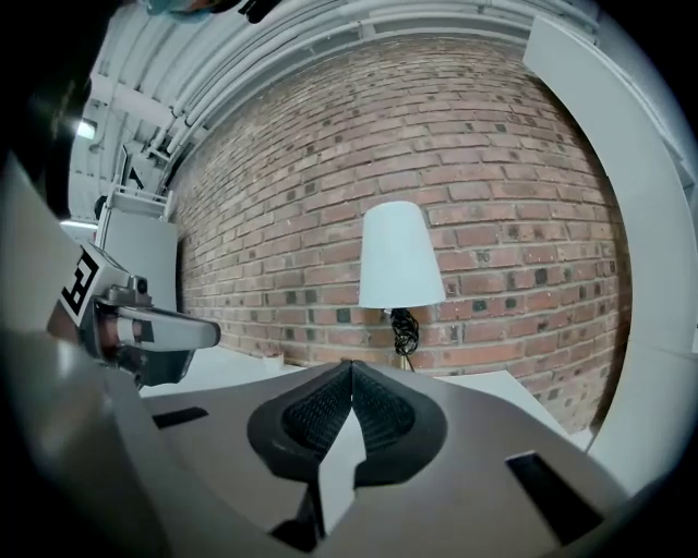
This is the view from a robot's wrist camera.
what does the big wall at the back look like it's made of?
it looks like it's made of reddish bricks with pale mortar.

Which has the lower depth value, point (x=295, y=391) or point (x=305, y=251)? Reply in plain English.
Between point (x=295, y=391) and point (x=305, y=251), the one that comes first in depth is point (x=295, y=391).

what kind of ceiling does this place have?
white, with exposed pipes

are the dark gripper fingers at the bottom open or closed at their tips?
their tips are closed together.

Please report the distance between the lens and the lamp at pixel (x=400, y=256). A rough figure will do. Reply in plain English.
The distance from the camera to the lamp at pixel (x=400, y=256) comes out to 24 centimetres.

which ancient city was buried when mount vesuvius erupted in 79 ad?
pompeii was buried by the eruption, along with nearby herculaneum.

